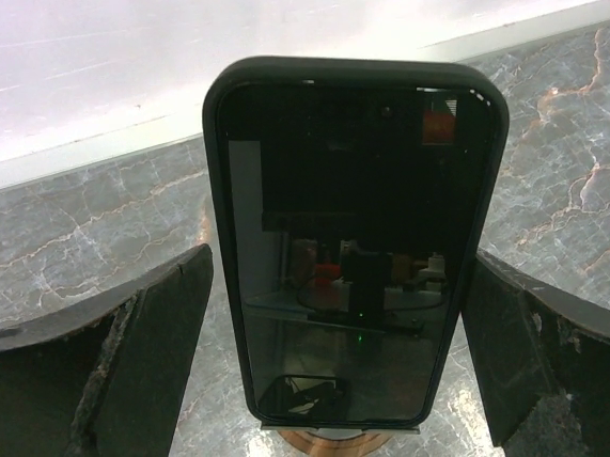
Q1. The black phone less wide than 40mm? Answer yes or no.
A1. no

